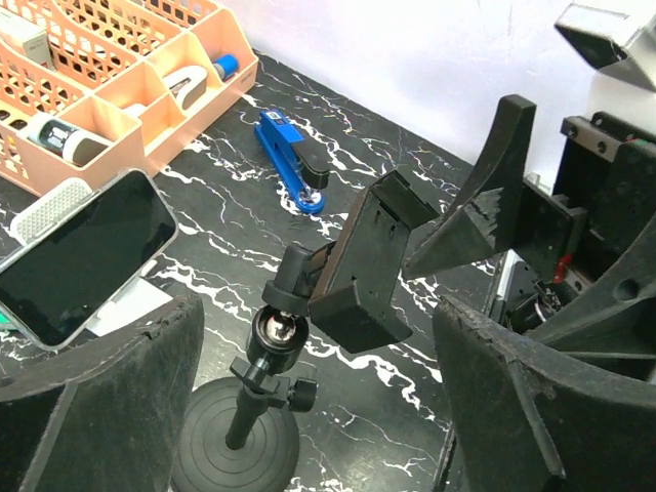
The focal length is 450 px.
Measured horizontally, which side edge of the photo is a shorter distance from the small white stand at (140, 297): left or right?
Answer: left
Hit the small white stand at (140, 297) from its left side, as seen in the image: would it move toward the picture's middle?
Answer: yes
